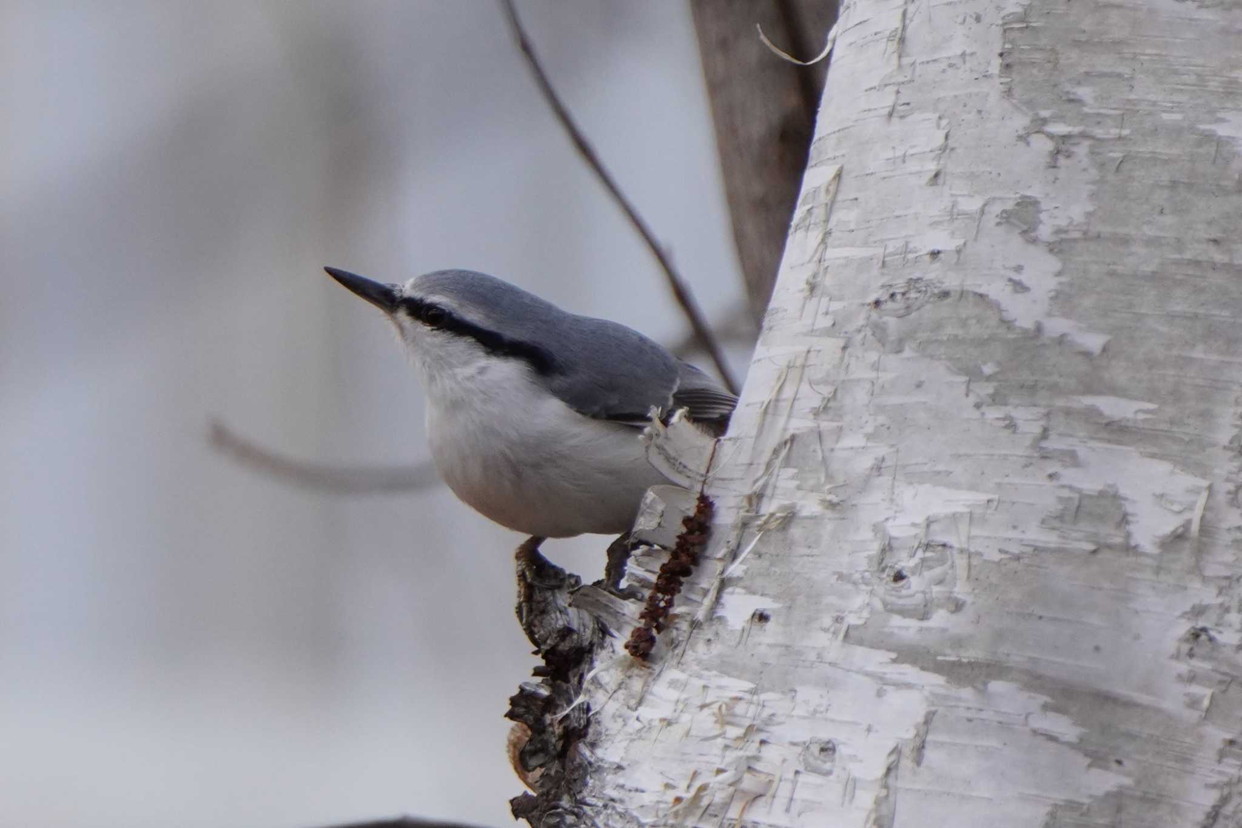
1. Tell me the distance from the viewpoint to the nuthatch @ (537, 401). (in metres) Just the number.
0.435
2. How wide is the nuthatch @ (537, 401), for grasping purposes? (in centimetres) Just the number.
5.4
